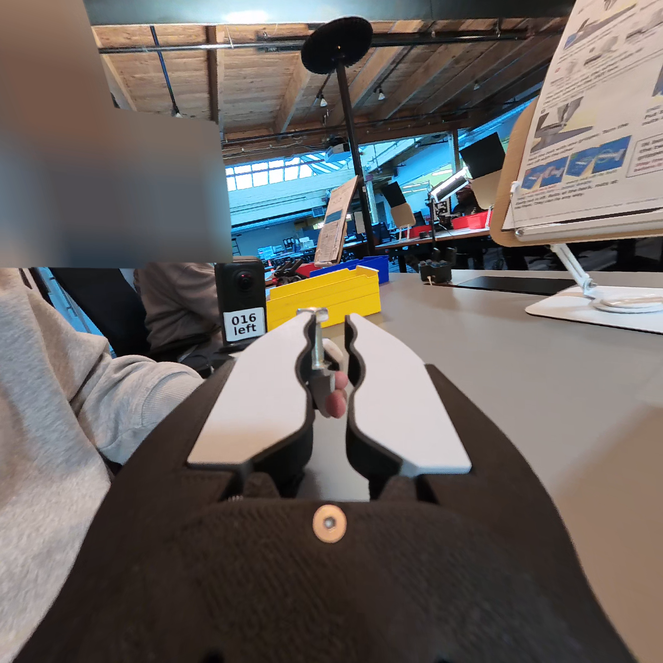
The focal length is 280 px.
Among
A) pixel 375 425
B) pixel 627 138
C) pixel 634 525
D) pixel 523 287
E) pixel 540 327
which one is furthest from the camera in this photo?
pixel 523 287

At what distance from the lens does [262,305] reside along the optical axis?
285 millimetres

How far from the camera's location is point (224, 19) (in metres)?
1.920

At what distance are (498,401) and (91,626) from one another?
33.4 centimetres

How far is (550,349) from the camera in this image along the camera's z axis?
0.363 metres

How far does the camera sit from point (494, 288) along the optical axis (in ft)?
2.168

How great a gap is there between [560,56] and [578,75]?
63 mm

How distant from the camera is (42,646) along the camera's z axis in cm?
4.0

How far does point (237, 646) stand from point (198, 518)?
0.019 metres

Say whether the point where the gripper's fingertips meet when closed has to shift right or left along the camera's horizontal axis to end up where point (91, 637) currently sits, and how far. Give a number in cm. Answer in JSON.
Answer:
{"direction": "left", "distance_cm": 3.3}

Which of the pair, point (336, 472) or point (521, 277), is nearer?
point (336, 472)

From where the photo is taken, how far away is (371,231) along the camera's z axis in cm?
188.6

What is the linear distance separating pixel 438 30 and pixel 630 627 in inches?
225.51

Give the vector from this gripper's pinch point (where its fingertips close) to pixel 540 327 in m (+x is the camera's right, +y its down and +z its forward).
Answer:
(0.322, 0.000, 0.282)

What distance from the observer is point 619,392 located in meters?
0.266

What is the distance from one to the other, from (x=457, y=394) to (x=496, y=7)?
13.331ft

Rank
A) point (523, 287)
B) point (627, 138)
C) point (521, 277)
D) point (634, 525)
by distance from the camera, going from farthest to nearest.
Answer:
point (521, 277) → point (523, 287) → point (627, 138) → point (634, 525)

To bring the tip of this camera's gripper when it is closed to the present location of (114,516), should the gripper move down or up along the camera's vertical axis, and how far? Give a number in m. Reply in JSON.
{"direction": "down", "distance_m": 0.043}

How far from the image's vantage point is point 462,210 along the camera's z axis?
9.196 feet

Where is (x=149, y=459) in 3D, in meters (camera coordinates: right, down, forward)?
(-0.042, 0.030, 0.065)

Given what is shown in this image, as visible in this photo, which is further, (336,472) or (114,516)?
(336,472)

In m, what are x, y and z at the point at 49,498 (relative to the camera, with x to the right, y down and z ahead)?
(-0.245, 0.145, 0.242)

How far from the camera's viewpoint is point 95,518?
0.054 meters

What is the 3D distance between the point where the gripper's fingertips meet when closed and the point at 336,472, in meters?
0.177

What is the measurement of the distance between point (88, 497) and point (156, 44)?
4.415m

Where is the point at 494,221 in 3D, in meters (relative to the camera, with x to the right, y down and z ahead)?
(0.285, -0.192, 0.486)

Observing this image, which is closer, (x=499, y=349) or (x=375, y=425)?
(x=375, y=425)
